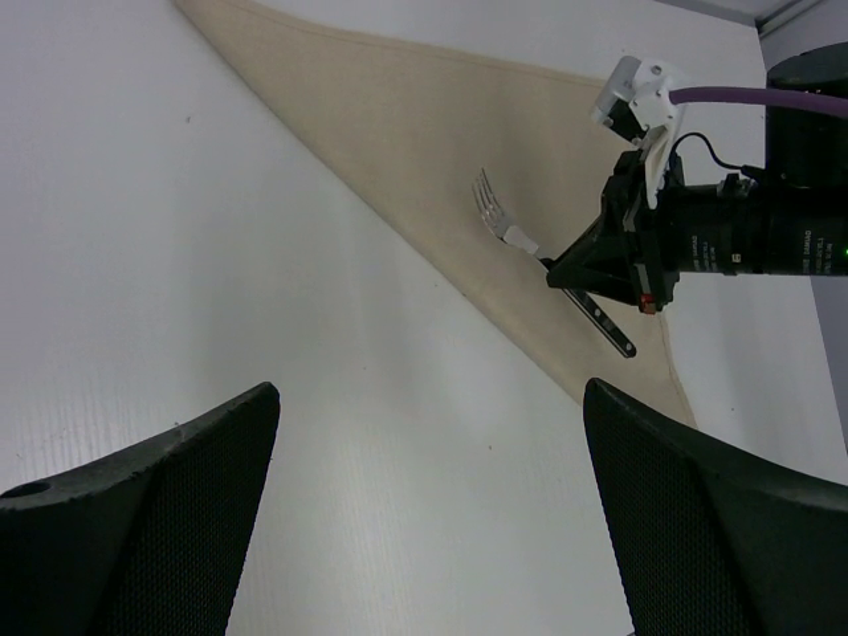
**Question:** how far in front of the tool tip is the fork, along the approach
A) 28.9 centimetres B) 20.4 centimetres C) 41.0 centimetres
**Answer:** A

**Question:** need to line the fingers up with the tan cloth napkin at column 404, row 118, which way, left or right?
A) left B) right
**Answer:** A

**Question:** Approach-axis distance from fingertips to the tan cloth napkin, please.
A) 204.5 centimetres B) 35.4 centimetres C) 63.6 centimetres D) 114.0 centimetres
**Answer:** B

**Question:** Relative to where the hand is now, is the fork left or right?
A) right B) left
**Answer:** A

